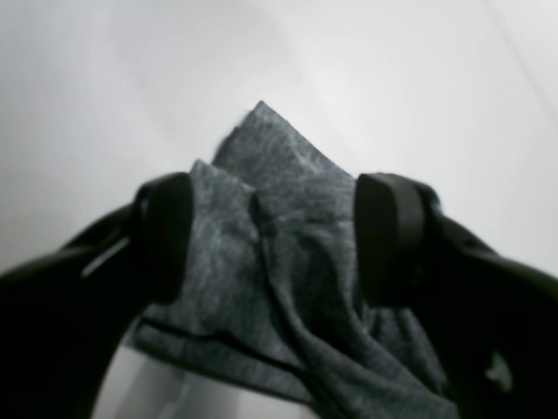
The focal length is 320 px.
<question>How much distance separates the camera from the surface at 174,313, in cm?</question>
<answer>14.2</answer>
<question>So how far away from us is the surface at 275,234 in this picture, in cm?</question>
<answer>16.3</answer>
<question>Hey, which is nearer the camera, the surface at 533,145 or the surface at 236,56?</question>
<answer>surface at 236,56</answer>
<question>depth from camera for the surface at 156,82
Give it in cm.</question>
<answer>16.7</answer>
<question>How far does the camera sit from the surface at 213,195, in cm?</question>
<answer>15.8</answer>
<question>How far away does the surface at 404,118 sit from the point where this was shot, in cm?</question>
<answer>23.2</answer>
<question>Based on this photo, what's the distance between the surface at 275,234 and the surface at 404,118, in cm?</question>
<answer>14.1</answer>
